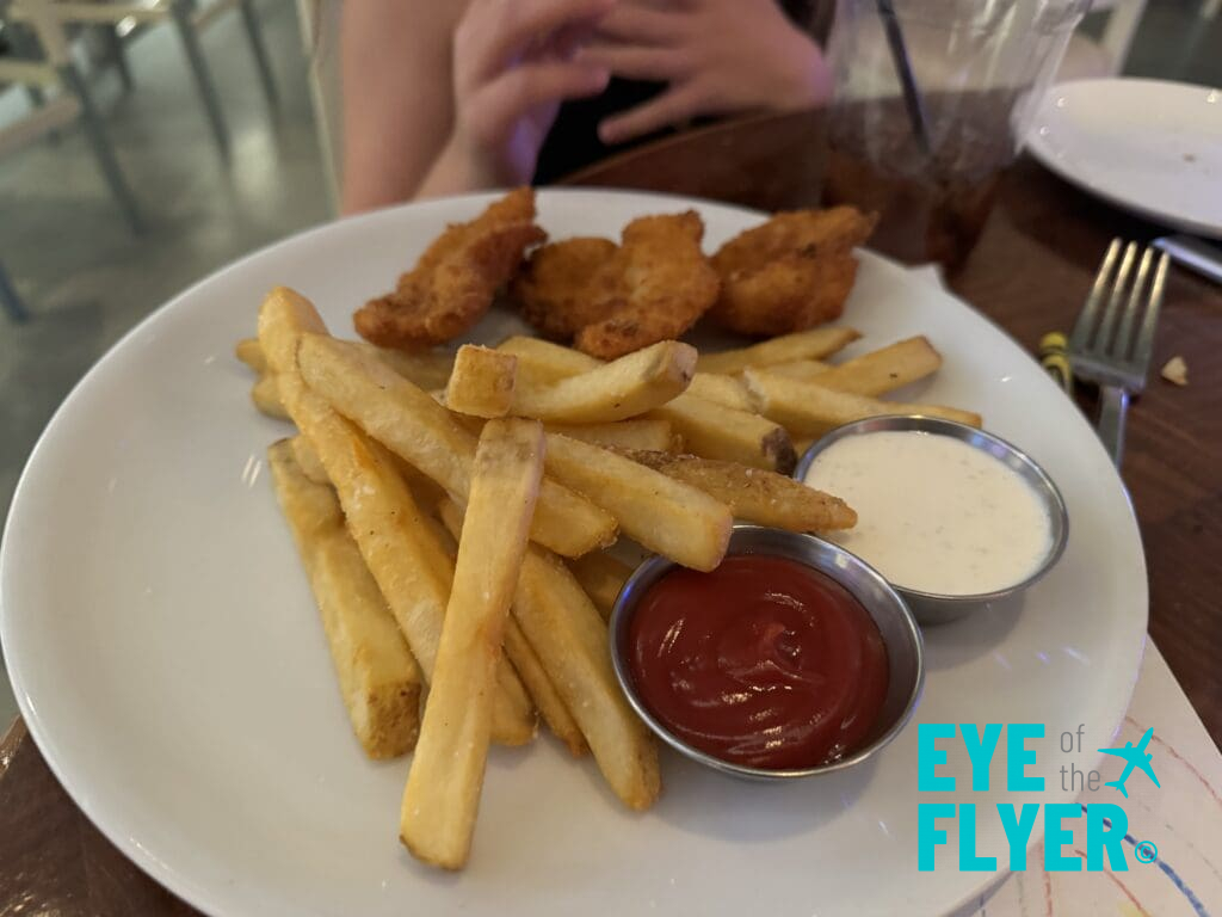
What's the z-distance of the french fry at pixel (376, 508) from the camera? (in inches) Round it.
approx. 11 inches
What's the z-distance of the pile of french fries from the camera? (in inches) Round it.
approx. 10 inches
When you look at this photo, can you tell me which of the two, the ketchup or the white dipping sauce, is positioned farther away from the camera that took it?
the white dipping sauce
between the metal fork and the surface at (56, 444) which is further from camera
the metal fork
